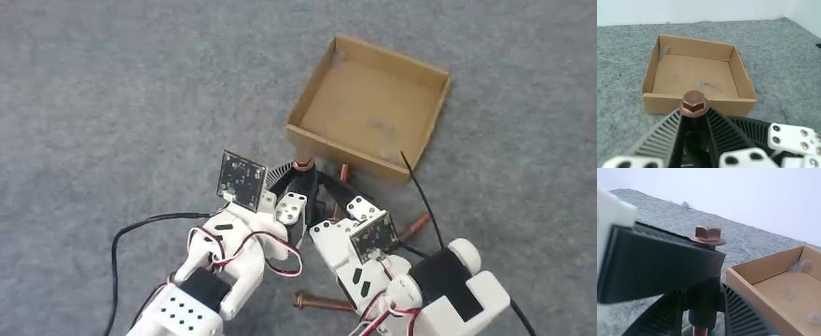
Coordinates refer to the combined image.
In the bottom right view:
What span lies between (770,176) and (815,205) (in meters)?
0.111

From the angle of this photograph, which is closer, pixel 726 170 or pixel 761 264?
pixel 761 264

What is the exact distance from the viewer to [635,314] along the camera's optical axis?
199mm

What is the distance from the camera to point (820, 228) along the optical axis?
0.380 meters

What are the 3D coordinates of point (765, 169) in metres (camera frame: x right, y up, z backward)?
(0.121, 0.178, -0.395)

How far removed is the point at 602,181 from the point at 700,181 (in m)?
0.452

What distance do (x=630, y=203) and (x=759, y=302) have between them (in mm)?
472

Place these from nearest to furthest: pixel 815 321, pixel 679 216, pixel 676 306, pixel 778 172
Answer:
pixel 676 306 → pixel 815 321 → pixel 778 172 → pixel 679 216

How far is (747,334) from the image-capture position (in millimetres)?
78

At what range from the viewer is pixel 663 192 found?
22.71 inches

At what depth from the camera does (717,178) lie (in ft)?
1.518

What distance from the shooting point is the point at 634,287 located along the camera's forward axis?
63 millimetres

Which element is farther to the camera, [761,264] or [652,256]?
[761,264]

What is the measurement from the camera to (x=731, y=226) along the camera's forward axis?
0.446 metres

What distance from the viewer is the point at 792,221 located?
1.327 feet

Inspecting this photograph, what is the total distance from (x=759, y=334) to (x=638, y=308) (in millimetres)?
163

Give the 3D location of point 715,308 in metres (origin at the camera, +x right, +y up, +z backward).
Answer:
(0.004, -0.035, -0.121)
